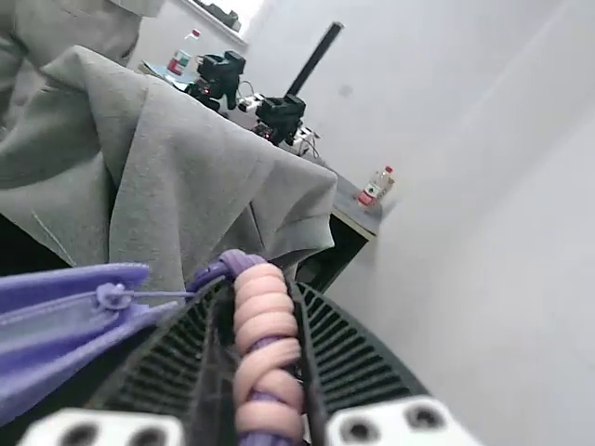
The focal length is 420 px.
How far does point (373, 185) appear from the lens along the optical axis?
188.6 centimetres

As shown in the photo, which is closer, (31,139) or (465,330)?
(31,139)

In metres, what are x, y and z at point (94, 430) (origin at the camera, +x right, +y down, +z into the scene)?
(-0.034, 0.036, 0.072)

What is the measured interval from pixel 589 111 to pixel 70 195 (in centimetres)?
116.1

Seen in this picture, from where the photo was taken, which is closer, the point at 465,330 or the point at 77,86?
the point at 77,86

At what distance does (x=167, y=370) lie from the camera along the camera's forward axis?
0.092 meters

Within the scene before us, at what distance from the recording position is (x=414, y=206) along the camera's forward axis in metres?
1.625

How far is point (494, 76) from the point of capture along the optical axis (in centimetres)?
168.4

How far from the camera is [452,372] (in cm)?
92.2

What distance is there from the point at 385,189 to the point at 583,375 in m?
1.278

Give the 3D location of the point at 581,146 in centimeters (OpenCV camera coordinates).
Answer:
(67.7, -16.8, 99.1)

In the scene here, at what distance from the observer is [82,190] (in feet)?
1.998

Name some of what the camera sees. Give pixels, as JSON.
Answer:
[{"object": "charm", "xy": [265, 345]}]

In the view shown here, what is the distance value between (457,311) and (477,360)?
170 millimetres

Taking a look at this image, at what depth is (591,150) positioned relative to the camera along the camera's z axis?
3.122 ft

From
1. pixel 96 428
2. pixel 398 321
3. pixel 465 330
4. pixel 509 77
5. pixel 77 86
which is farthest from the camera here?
pixel 509 77

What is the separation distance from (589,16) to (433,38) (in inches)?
22.64

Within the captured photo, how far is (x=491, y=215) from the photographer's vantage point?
1.153 meters
